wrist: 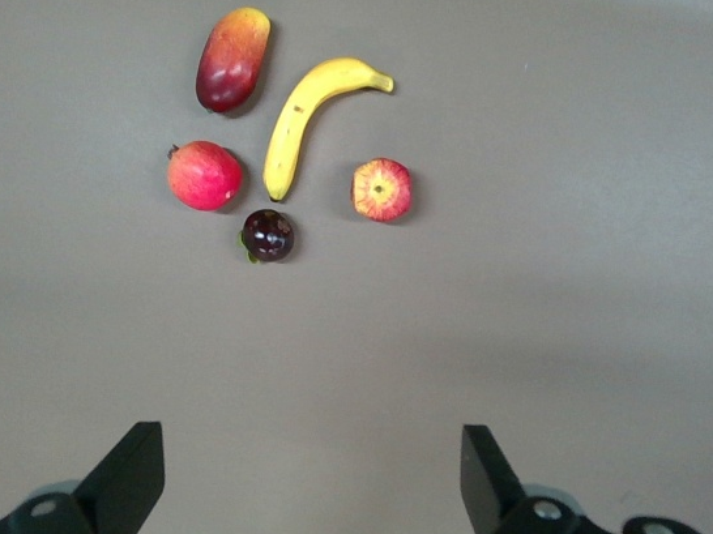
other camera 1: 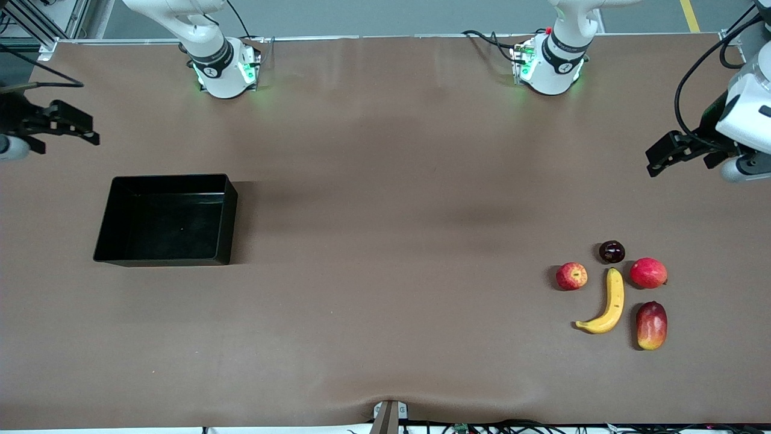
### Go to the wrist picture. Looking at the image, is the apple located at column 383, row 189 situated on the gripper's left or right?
right

